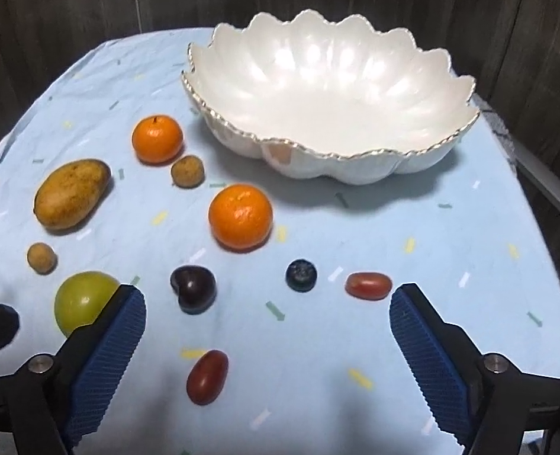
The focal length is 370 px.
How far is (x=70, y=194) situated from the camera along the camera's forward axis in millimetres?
242

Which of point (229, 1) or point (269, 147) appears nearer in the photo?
point (269, 147)

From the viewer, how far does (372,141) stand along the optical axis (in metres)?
0.335

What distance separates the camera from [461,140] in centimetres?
34.5

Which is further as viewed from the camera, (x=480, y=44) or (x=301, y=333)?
(x=480, y=44)

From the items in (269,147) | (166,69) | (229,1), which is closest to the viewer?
(269,147)

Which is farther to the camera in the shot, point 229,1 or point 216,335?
point 229,1

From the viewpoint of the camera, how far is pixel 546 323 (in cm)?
21.3

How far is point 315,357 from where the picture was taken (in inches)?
8.18

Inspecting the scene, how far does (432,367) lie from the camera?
0.084 metres

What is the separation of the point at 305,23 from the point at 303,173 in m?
0.253

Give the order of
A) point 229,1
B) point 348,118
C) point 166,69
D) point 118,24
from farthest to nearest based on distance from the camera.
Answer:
point 229,1 → point 118,24 → point 166,69 → point 348,118

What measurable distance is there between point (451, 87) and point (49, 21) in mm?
605

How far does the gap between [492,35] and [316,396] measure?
0.506 m

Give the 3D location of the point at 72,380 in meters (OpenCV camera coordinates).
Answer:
(-0.046, 0.036, 0.068)

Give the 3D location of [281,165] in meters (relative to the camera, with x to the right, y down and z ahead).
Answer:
(0.001, -0.044, 0.260)

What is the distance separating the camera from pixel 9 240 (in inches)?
9.54

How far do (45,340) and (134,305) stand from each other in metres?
0.149

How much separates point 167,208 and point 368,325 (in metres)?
0.173

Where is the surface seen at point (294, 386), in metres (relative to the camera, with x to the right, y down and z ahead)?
(0.009, 0.091, 0.195)

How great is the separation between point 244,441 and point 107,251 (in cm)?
16.3

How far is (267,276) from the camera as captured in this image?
245 millimetres

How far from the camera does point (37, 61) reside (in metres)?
0.483
